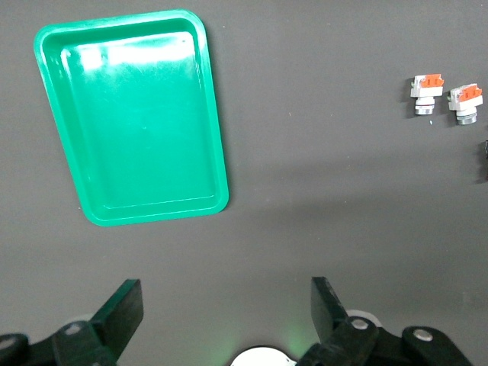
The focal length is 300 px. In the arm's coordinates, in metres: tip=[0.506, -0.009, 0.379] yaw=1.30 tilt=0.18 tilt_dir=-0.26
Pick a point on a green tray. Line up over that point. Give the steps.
Green tray: at (127, 79)
Where the gripper would land: (239, 164)
Error right in the picture ≈ -0.181 m
Error up in the picture ≈ 0.148 m
Picture right, in the arm's axes = (cos(yaw), sin(yaw)) = (cos(1.30), sin(1.30)) = (0.267, 0.964)
Picture up, in the arm's axes = (-sin(yaw), cos(yaw)) = (-0.964, 0.267)
Move = error right · picture right + error up · picture up = -0.181 · (0.267, 0.964) + 0.148 · (-0.964, 0.267) = (-0.191, -0.135) m
Goal = tip + move = (0.506, -0.009) + (-0.191, -0.135) = (0.315, -0.144) m
Length of the move = √((-0.191)² + (-0.135)²) = 0.234 m
Lined up before moving (within 0.02 m)? 0.234 ≥ 0.02, so no
